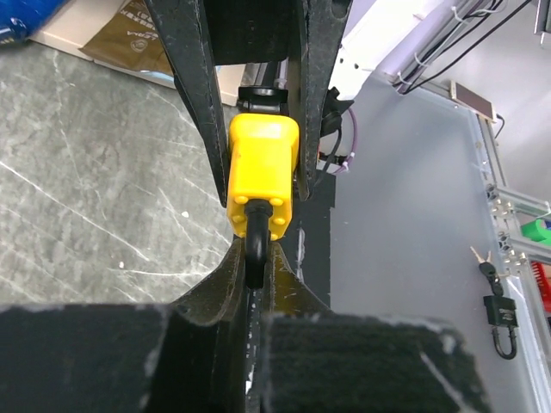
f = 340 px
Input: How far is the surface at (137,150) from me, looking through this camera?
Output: Depth: 49.1 centimetres.
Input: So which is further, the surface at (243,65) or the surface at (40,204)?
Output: Farther: the surface at (243,65)
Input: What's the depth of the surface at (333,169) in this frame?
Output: Roughly 60.0 centimetres.
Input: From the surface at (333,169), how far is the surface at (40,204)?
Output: Somewhere around 44.3 centimetres.
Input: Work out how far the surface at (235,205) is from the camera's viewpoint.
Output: It's about 12.5 centimetres away.
